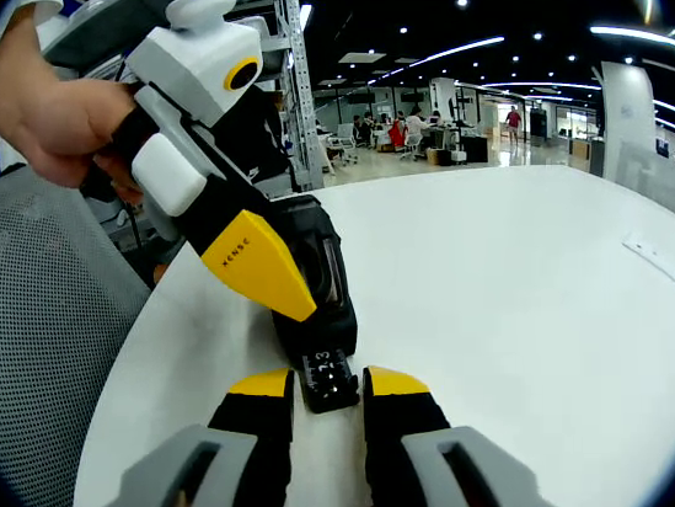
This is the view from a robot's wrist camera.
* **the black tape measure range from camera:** 126 mm.
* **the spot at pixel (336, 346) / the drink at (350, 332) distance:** No drink in view.
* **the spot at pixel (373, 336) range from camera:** 158 mm.
